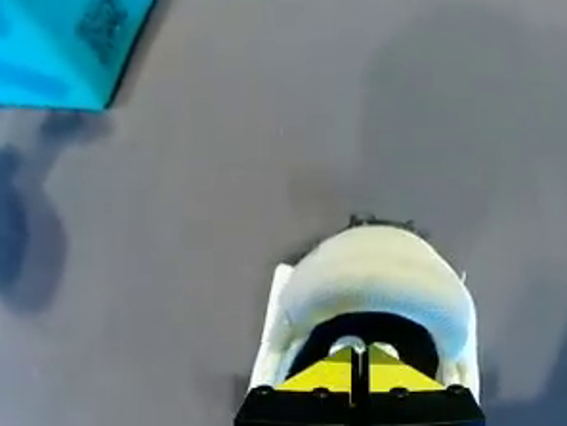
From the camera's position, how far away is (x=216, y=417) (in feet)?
0.63

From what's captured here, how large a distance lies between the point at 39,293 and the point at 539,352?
298mm

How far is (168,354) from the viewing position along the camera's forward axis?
7.96 inches

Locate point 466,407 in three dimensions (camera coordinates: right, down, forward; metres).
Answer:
(0.037, 0.043, 0.073)

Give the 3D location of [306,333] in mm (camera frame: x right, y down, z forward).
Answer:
(6, 34, 111)

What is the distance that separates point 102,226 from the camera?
0.727 ft

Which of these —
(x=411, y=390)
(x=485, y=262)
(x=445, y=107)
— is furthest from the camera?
(x=445, y=107)

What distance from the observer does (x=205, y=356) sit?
20.0 cm

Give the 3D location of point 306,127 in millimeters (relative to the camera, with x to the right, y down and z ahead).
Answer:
(12, -48, 220)

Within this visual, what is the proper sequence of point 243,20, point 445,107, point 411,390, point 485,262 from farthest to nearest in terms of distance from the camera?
point 243,20
point 445,107
point 485,262
point 411,390

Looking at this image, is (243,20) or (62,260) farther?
(243,20)

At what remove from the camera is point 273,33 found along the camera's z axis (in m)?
0.24

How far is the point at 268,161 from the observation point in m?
0.22

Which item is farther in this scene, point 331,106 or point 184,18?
point 184,18

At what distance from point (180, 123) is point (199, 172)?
0.113ft

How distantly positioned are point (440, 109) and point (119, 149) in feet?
0.63

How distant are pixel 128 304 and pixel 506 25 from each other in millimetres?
297

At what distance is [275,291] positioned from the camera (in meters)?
0.20

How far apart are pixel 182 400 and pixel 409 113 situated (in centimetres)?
20.3

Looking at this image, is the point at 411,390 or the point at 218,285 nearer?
the point at 411,390

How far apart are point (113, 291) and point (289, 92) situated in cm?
15.2

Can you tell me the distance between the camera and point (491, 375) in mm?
180

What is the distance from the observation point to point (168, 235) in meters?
0.22
